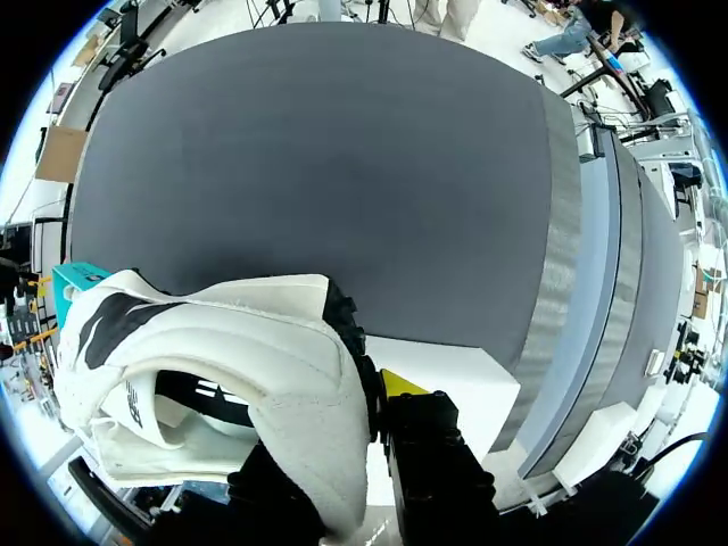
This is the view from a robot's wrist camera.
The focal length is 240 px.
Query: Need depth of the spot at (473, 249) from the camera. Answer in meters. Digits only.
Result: 0.380
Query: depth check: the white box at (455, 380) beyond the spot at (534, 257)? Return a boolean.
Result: false
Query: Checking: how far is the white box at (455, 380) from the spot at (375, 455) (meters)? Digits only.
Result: 0.204
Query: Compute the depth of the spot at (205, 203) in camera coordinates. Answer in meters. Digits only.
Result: 0.362
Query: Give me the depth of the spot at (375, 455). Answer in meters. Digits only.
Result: 0.327
